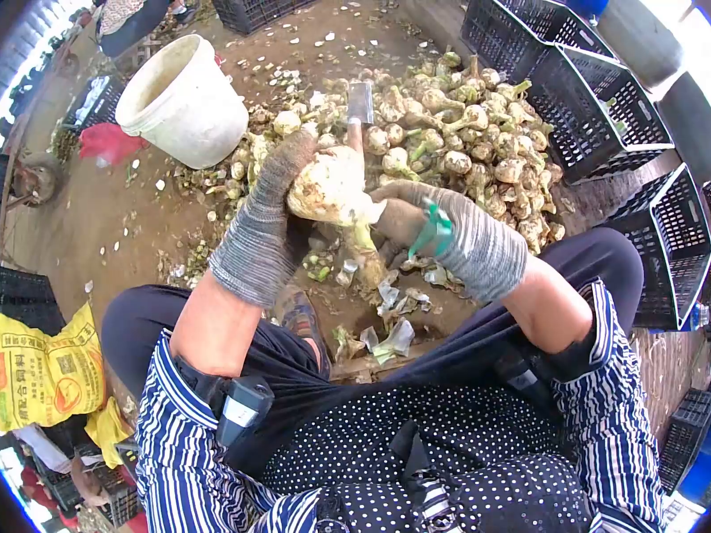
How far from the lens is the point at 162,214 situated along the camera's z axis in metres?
0.686

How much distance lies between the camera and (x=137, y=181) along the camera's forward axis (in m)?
0.710

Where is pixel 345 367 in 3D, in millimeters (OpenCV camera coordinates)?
(-24, 228, 591)

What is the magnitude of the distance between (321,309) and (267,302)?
0.425 metres

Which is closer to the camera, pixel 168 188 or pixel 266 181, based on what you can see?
pixel 266 181

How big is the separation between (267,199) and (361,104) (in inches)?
17.83

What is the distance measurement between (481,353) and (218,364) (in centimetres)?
26.4

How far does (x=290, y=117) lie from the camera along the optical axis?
538 millimetres

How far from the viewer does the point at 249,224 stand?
176 millimetres

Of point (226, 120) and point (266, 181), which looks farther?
point (226, 120)

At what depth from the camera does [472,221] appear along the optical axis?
17.7cm

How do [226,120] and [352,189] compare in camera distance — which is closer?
[352,189]

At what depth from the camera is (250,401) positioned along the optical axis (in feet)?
0.589

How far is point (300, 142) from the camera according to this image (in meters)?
0.154

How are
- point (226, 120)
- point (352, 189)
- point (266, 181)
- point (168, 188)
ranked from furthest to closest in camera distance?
point (168, 188) → point (226, 120) → point (352, 189) → point (266, 181)

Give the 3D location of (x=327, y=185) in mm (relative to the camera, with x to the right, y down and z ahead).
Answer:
(-18, -51, 166)

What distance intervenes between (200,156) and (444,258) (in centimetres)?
73.9

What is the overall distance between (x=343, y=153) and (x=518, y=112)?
564 millimetres

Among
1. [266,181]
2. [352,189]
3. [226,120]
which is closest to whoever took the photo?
[266,181]

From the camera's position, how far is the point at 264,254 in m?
0.189

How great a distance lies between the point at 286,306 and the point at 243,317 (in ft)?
1.323

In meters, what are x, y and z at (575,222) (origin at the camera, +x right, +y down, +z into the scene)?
(0.540, -0.110, 0.504)

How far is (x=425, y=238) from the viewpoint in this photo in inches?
6.72
